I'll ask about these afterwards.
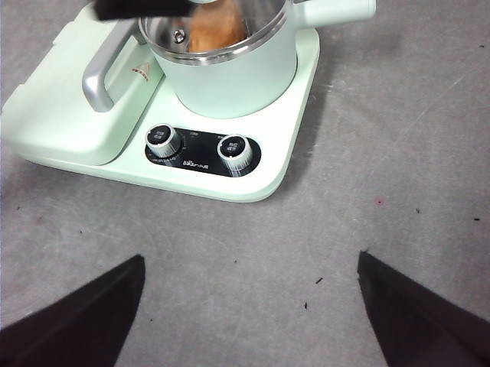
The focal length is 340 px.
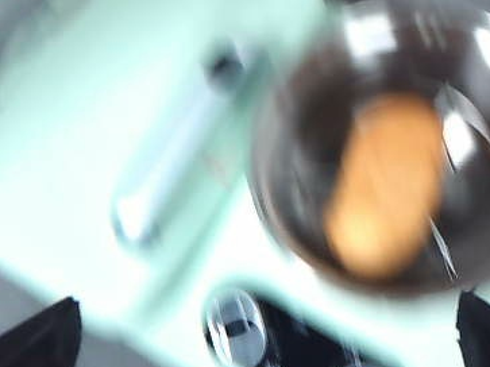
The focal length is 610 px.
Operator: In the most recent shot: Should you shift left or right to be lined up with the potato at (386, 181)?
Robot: right
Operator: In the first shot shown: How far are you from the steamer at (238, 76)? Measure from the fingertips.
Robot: 10.0 inches
